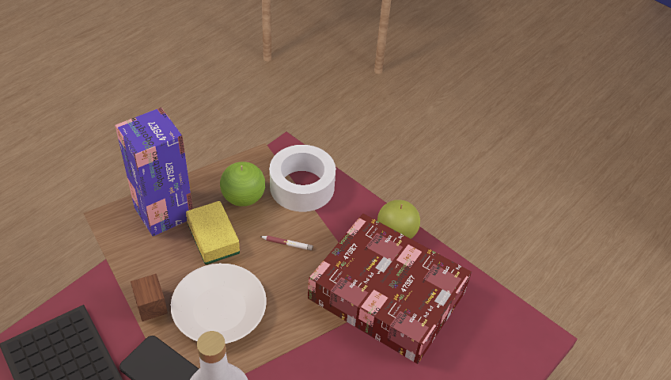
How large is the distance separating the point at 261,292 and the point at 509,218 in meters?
1.201

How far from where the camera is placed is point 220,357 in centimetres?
83.1

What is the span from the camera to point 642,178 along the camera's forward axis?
2.356 metres

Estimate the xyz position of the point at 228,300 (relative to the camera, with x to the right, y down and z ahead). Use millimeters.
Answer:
(-168, 173, 1210)

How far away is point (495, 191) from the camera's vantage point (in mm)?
2291

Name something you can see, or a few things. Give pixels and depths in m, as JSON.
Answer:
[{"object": "plate", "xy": [218, 302], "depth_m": 1.208}, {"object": "block", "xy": [149, 297], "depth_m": 1.160}]

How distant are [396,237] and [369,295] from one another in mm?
120

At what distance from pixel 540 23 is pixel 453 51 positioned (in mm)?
387

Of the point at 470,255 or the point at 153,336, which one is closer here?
the point at 153,336

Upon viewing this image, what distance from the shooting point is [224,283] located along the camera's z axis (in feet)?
4.028

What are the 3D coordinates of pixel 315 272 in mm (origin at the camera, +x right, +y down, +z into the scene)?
(-31, 127, 1186)

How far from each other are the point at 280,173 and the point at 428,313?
36.3 cm

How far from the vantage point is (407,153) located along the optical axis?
2375 mm

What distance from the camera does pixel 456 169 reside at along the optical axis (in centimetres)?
234.2

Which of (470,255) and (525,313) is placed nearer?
(525,313)

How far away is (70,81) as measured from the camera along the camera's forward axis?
8.235 feet

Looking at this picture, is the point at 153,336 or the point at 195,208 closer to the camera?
the point at 153,336

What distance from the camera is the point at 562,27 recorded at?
2830 millimetres
